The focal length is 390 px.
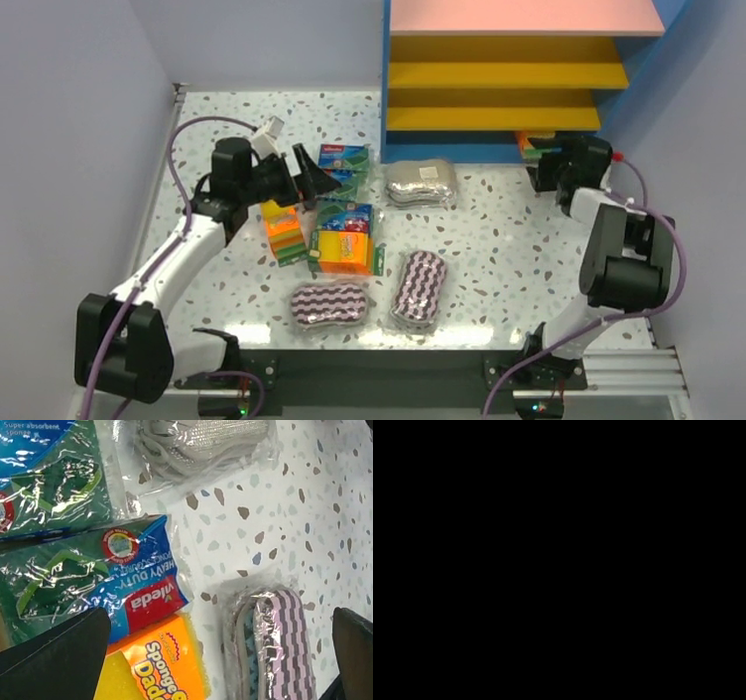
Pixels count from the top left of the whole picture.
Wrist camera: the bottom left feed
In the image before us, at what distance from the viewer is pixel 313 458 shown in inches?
21.41

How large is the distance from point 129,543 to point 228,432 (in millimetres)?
155

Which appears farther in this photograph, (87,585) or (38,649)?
(87,585)

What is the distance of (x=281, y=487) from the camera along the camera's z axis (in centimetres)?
48.8

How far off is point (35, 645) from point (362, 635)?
91 mm

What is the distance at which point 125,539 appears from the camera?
261 mm

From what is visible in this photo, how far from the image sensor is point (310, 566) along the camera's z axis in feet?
1.705

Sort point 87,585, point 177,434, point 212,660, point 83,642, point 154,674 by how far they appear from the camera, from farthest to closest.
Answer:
1. point 212,660
2. point 177,434
3. point 154,674
4. point 87,585
5. point 83,642

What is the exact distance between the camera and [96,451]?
10.12 inches

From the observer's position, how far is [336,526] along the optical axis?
0.577 metres

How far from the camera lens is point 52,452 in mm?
236

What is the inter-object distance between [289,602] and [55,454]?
260mm

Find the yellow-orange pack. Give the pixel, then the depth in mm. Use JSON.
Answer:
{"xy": [140, 690], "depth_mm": 261}

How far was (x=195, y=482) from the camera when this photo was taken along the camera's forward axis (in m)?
0.393

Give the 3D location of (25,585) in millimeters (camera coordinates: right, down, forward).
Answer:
(-86, 13, 223)

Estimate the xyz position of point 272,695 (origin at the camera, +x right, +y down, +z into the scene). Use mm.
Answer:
(82, 130, 365)

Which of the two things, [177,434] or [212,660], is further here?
[212,660]

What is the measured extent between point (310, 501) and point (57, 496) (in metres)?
0.390
